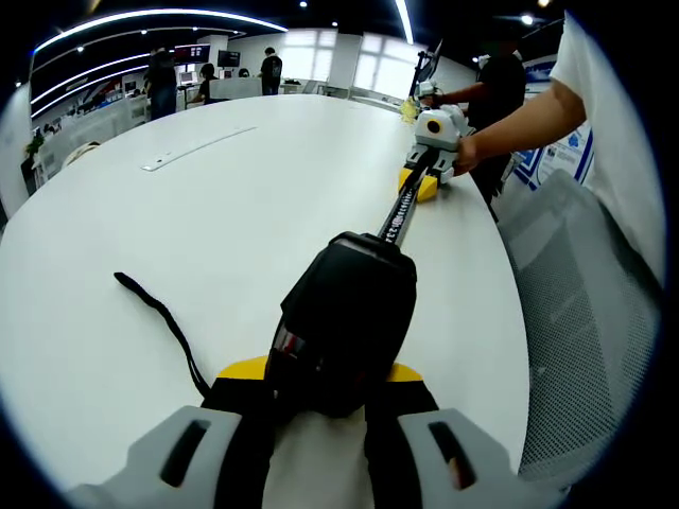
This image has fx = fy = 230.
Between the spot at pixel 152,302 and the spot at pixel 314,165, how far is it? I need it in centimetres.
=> ~29.6 centimetres
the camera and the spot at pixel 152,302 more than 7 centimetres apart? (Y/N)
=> Y
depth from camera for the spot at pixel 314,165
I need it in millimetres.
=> ~332 millimetres
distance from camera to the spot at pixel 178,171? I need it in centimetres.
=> ~26.8 centimetres
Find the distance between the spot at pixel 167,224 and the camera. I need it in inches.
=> ~7.3 inches
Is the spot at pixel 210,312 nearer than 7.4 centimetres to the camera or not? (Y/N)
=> N
